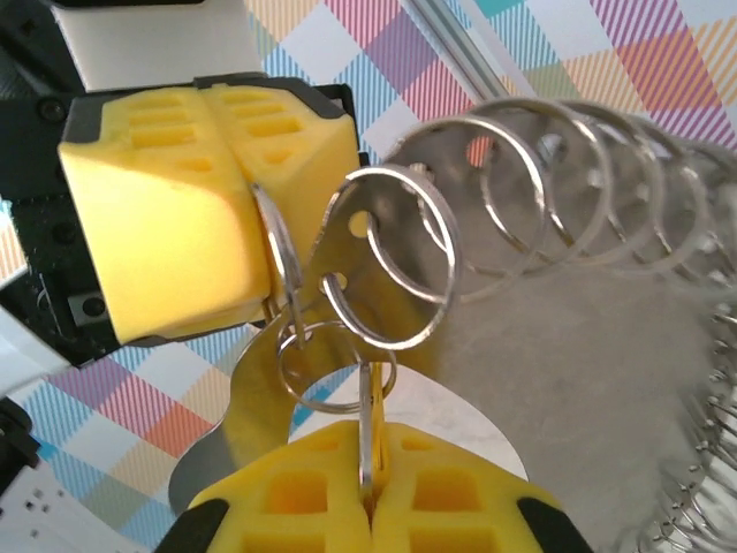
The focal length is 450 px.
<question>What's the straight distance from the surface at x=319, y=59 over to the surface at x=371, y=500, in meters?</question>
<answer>about 0.700 meters</answer>
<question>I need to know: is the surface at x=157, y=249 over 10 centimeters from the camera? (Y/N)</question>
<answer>N</answer>
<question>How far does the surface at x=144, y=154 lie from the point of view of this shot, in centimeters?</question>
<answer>about 6.8 centimeters</answer>
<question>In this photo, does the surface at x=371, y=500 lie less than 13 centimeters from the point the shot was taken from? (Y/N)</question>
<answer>Y</answer>
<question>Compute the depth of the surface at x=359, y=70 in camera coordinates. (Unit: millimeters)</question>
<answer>about 682 millimeters</answer>
